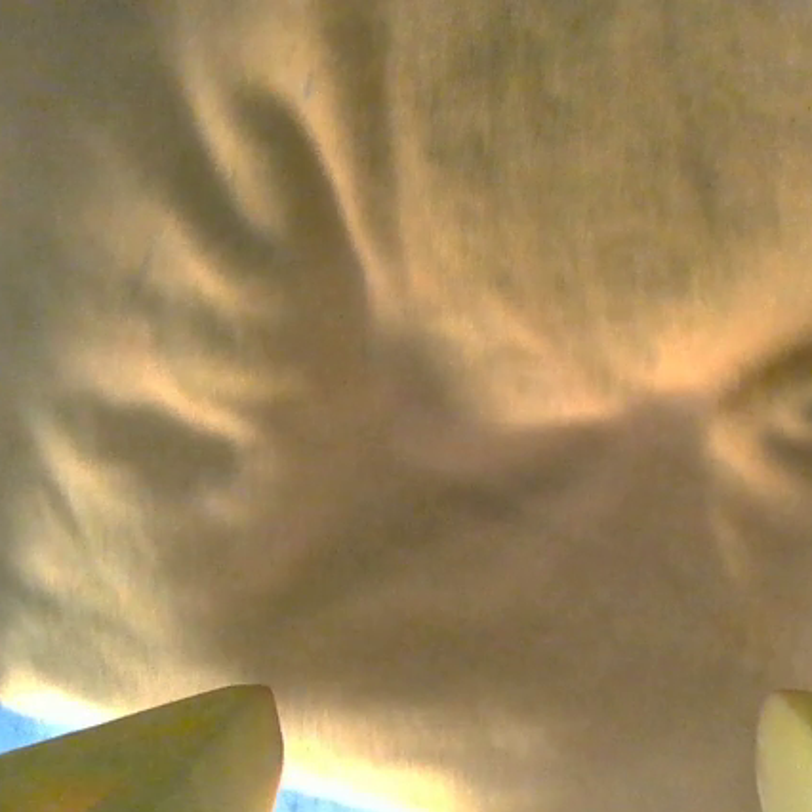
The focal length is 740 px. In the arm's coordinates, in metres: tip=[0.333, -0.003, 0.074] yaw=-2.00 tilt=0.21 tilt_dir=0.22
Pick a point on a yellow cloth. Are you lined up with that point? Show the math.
Yellow cloth: pixel (466, 382)
Where the gripper would land: (551, 557)
Gap right in the image ~ -0.015 m
Gap up in the image ~ 0.034 m
Image right, in the arm's axes = (cos(yaw), sin(yaw)) = (cos(-2.00), sin(-2.00)) = (-0.416, -0.909)
Image up, in the arm's axes = (-sin(yaw), cos(yaw)) = (0.909, -0.416)
Move = gap right * image right + gap up * image up = -0.015 * (-0.416, -0.909) + 0.034 * (0.909, -0.416) = (0.037, -0.001) m
New position = tip + move = (0.333, -0.003) + (0.037, -0.001) = (0.370, -0.004) m
Distance to move = sqrt(0.037**2 + (-0.001)**2) = 0.037 m
Lined up (within 0.02 m)? 0.037 >= 0.02, so no
